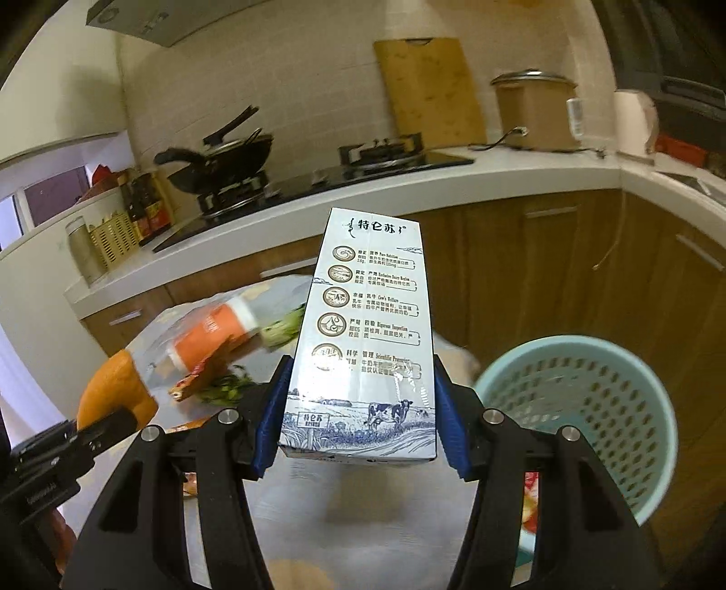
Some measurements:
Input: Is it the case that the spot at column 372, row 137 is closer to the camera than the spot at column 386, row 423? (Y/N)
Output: N.
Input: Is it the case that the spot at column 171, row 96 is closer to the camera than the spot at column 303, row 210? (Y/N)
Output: N.
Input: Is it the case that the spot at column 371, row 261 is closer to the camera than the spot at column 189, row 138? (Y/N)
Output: Y.
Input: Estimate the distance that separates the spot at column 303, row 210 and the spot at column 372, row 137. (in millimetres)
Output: 625
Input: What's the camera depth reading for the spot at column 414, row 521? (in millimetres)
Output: 142
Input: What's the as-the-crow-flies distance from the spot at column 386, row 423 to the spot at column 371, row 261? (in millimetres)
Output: 76
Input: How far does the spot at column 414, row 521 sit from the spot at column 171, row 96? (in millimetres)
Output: 1310
